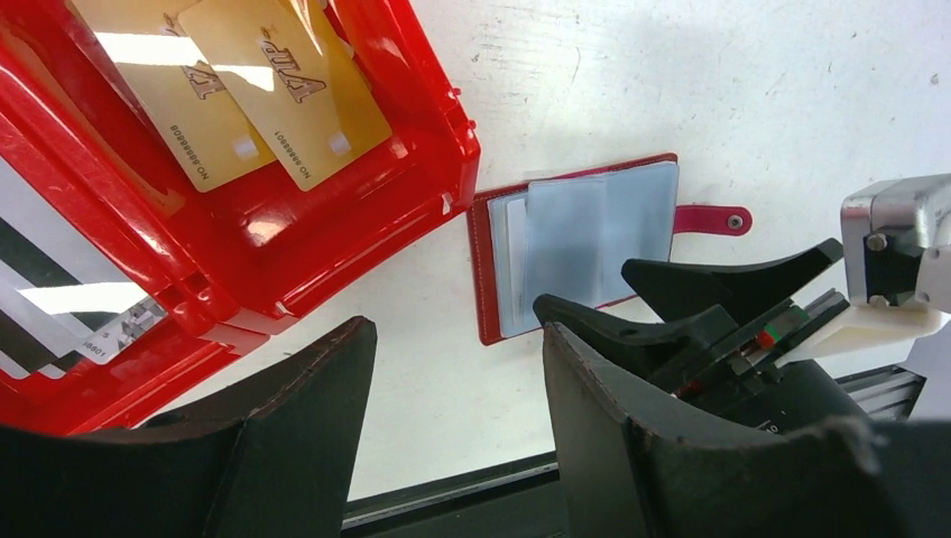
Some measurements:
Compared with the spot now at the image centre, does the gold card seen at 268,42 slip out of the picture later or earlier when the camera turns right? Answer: earlier
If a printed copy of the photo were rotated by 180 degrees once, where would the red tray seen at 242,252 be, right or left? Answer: right
